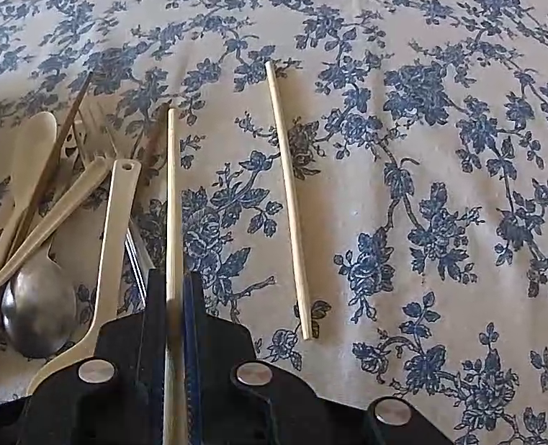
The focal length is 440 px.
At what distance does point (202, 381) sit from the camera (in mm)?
80

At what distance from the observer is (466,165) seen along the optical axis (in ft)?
0.82

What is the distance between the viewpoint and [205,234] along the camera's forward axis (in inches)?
9.00

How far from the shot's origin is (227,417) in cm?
7.4

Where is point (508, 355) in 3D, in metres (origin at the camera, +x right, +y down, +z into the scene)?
(0.116, 0.065, 0.188)

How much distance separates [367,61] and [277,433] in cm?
28.5

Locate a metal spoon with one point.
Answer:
(40, 310)

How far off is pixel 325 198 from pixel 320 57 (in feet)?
0.41

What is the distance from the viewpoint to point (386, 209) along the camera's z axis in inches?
9.21

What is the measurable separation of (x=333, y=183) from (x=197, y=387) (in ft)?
0.59

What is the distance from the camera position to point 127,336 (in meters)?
0.09

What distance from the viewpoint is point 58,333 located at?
192mm

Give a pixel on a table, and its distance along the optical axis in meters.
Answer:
(429, 94), 0.283 meters

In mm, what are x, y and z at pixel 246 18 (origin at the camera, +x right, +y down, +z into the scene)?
(-17, -167, 339)

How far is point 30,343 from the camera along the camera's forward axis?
187 millimetres

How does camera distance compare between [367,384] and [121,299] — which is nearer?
[367,384]

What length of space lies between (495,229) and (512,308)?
1.80 inches

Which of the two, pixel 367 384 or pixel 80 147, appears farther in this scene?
pixel 80 147

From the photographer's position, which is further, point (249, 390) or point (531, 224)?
point (531, 224)
